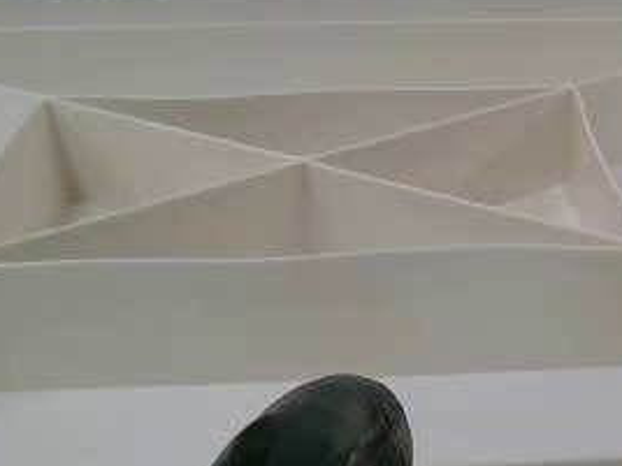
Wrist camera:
Work out how far the point at <279, 443> is from the camera's viewpoint.
Answer: 3.0in.
quick q: the point at <509, 355> farther from cam than the point at <335, 443>? Return a boolean.
Answer: True
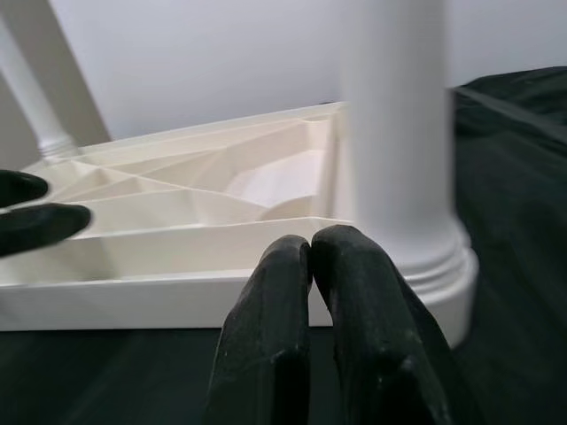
Work out how far the point at <518, 186> is from the camera's viewpoint.
Answer: 10.6in.
quick q: the point at <82, 63> farther from cam than the point at <511, 349>? Return a boolean.
Answer: True
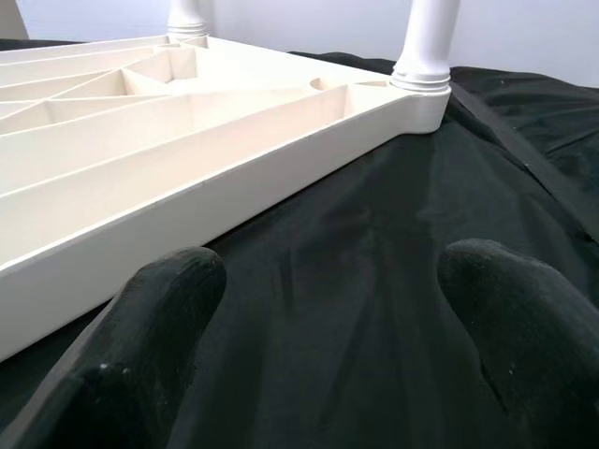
Work out how far the point at <273, 405> is from the camera's viewpoint.
Answer: 5.1in.
quick q: the point at <222, 175> farther from cam than the point at <501, 73>? Return a boolean.
Answer: False
